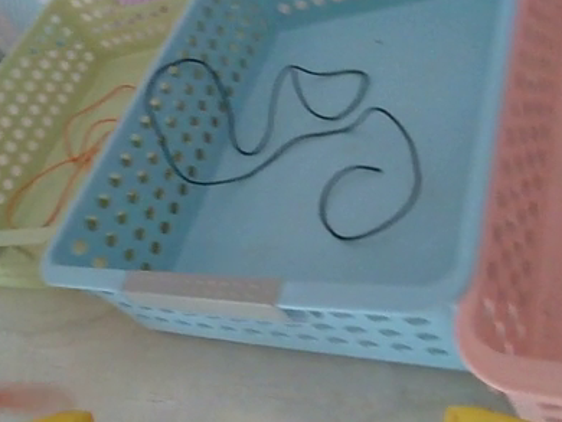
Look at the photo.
(1) What is the depth value of the perforated blue plastic basket at (235, 298)?
Solution: Approx. 20.8 cm.
(2) How far does the camera sit from pixel (494, 12)?
Solution: Approx. 36.2 cm.
(3) Find the depth of pixel (327, 277).
Solution: Approx. 30.0 cm.
(4) Pick the farther one: pixel (273, 247) or pixel (81, 153).
Solution: Pixel (81, 153).
